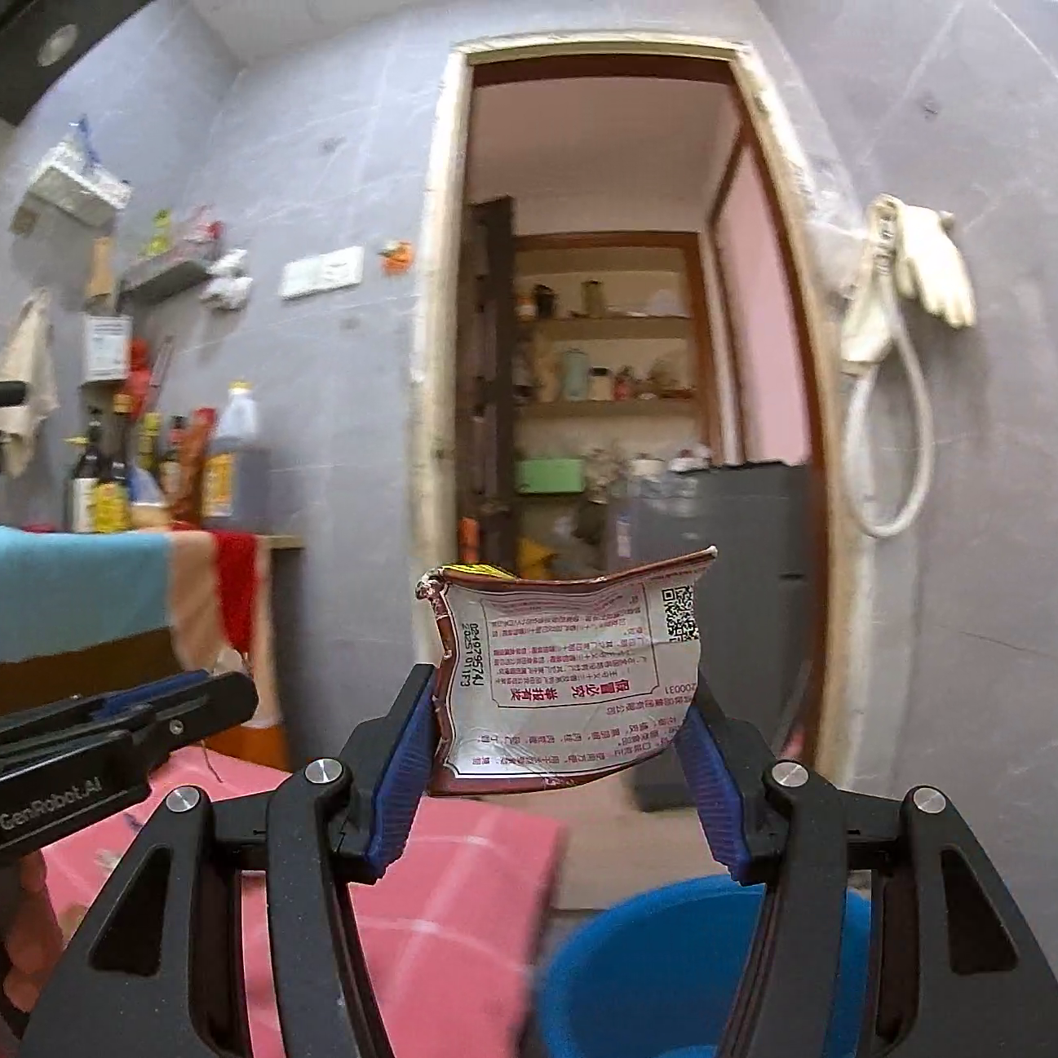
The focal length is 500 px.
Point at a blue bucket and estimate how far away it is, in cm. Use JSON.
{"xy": [683, 962], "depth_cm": 34.0}
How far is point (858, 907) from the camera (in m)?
0.262
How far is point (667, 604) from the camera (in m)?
0.104
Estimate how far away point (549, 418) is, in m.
2.062
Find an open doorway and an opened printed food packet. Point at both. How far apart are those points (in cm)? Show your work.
Open doorway: pixel (620, 456), depth: about 198.8 cm
Opened printed food packet: pixel (567, 685), depth: about 10.4 cm
Difference in the image plane: about 47.8 cm
Depth difference = 198.8 - 10.4 = 188.4 cm
Distance = sqrt(difference in the image plane^2 + depth difference^2) = sqrt(47.8^2 + 188.4^2) = 194.4 cm
